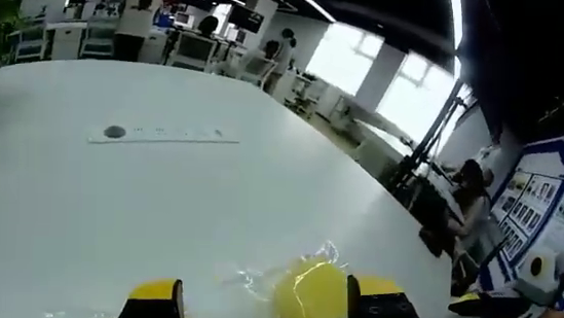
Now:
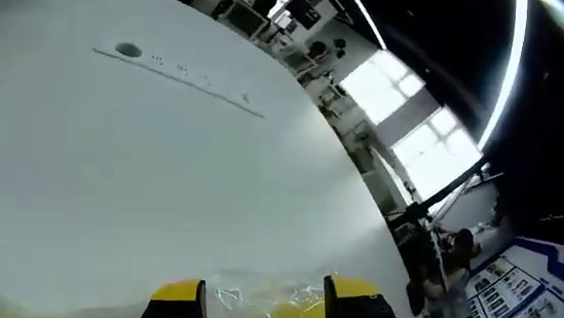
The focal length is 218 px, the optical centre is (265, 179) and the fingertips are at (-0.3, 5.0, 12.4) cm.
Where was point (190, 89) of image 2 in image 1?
[171, 144]
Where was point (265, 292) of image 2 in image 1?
[278, 266]
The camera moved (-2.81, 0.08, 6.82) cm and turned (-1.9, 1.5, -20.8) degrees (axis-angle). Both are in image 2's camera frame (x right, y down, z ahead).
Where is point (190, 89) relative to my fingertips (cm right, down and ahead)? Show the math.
Match in image 1: (171, 144)
Lens distortion: too large to triangulate
Estimated depth ≈ 26.3 cm
Right of the camera ≈ -10.1 cm
Down from the camera ≈ -12.1 cm
Offset = (right, down, depth) - fingertips = (-10.1, -12.1, 26.3) - (-0.3, 5.0, 12.4) = (-9.8, -17.1, 13.9) cm
If I closed now, would that point be between the fingertips? no
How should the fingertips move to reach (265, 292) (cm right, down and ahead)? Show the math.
Match in image 1: (278, 266)
Lens distortion: too large to triangulate
Estimated depth ≈ 16.3 cm
Right of the camera ≈ 0.0 cm
Down from the camera ≈ 9.4 cm
Offset = (right, down, depth) - fingertips = (0.0, 9.4, 16.3) - (-0.3, 5.0, 12.4) = (0.3, 4.4, 3.9) cm
If I closed now, would that point be between the fingertips? no
